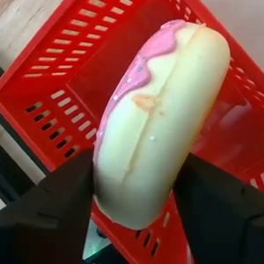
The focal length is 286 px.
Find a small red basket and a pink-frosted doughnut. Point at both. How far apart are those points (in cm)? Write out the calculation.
Small red basket: pixel (87, 62), depth ~ 19.2 cm
Pink-frosted doughnut: pixel (163, 114), depth ~ 7.8 cm
Gap in the image plane ~ 4.4 cm
Depth gap = 19.2 - 7.8 = 11.4 cm
Straight-line distance = sqrt(gap in the image plane**2 + depth gap**2) = sqrt(4.4**2 + 11.4**2) = 12.2 cm
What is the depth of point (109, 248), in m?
0.204
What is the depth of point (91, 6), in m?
0.137
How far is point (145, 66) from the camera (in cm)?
8.4
